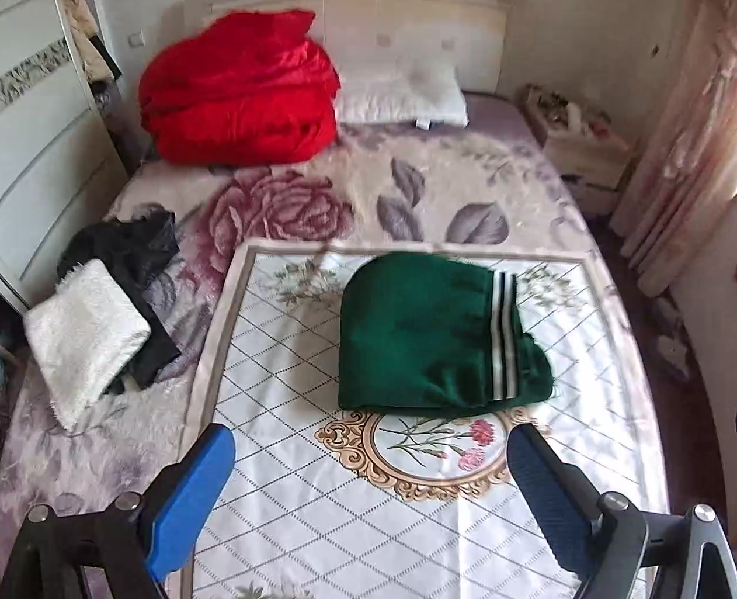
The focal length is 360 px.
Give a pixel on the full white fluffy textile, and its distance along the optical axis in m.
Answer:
[86,337], 0.527 m

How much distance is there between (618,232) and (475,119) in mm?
942

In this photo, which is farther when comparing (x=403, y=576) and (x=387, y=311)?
(x=387, y=311)

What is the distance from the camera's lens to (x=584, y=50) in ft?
3.933

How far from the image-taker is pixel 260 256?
75.8cm

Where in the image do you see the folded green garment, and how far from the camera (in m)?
(425, 337), 0.575 m

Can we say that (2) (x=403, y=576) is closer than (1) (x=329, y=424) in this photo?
Yes

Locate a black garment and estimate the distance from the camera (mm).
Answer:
[133, 255], 675 mm

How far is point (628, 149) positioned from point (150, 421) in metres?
1.936

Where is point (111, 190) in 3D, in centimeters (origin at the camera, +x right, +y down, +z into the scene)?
(-128.3, -57.4, 141.1)

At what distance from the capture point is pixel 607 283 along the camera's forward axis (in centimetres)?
72.3

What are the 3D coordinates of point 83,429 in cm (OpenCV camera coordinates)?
(-56.0, 24.0, 50.3)

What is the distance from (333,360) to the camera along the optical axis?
60.8 cm

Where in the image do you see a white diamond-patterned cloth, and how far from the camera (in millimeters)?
[367, 512], 455 millimeters

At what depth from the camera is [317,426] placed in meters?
0.537

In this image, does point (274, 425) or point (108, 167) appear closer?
point (274, 425)

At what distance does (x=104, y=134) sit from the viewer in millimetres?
1286

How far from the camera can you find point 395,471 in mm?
492

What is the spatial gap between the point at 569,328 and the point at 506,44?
1357 mm

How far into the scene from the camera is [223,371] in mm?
592

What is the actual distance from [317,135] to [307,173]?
130mm
